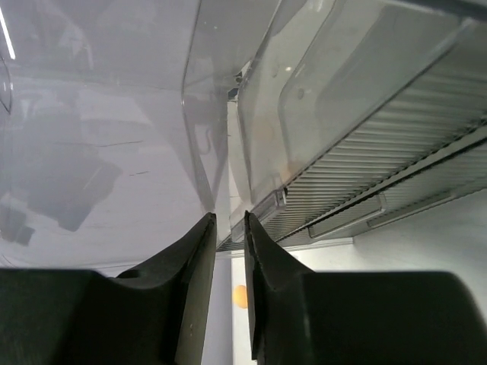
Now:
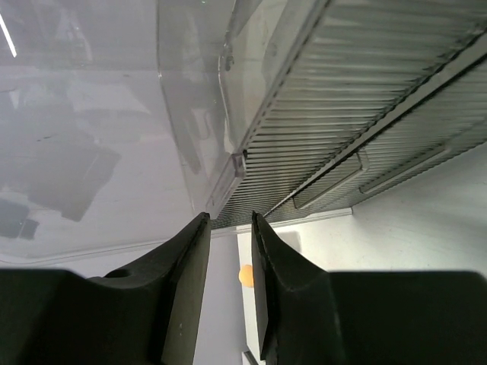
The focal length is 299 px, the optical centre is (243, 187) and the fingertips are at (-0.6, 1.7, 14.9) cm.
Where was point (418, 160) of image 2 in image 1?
[424, 203]
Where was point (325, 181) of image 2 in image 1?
[343, 216]
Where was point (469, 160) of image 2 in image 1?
[466, 203]
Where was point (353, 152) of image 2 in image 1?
[373, 194]
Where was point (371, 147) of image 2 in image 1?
[390, 192]
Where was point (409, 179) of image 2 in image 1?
[411, 216]
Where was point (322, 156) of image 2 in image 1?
[342, 195]
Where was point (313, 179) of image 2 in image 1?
[330, 213]
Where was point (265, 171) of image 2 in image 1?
[298, 205]
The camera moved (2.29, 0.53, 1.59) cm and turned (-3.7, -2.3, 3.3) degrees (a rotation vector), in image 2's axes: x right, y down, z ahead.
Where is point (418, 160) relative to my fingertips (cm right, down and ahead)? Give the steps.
In image 1: (424, 203)
Lens distortion: small
Corrected for the turn = (424, 203) rotated by (3.7, 2.3, -3.3) degrees = (441, 173)
Shift in x = 441 - 418 = 23 px
Pixels from centre = 441 - 243 = 198 px
Depth = (focal length * move right - pixels from centre * move ahead) / shift = (299 * 2.29 - 198 * 1.59) / 23 = (684.71 - 314.82) / 23 = 369.89 / 23 = 16.1 cm
Right of the camera = (x - centre x) * depth / focal length = (418 - 243) * 16.1 / 299 = 9.4 cm
Down from the camera = (y - centre y) * depth / focal length = (160 - 187) * 16.1 / 299 = -1.5 cm
Offset = (right, down, depth) - fingertips = (9.4, -1.5, 16.1) - (-0.6, 1.7, 14.9) = (10.0, -3.2, 1.2) cm
Between the fingers? no
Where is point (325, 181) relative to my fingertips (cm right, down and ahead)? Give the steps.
In image 1: (343, 216)
Lens distortion: small
Corrected for the turn = (343, 216) rotated by (3.7, 2.3, -3.3) degrees = (357, 191)
Shift in x = 357 - 325 = 32 px
Pixels from centre = 357 - 243 = 114 px
Depth = (focal length * move right - pixels from centre * move ahead) / shift = (299 * 2.29 - 114 * 1.59) / 32 = (684.71 - 181.26) / 32 = 503.45 / 32 = 15.7 cm
Right of the camera = (x - centre x) * depth / focal length = (325 - 243) * 15.7 / 299 = 4.3 cm
Down from the camera = (y - centre y) * depth / focal length = (181 - 187) * 15.7 / 299 = -0.3 cm
Offset = (right, down, depth) - fingertips = (4.3, -0.3, 15.7) - (-0.6, 1.7, 14.9) = (4.9, -2.0, 0.8) cm
Between the fingers? no
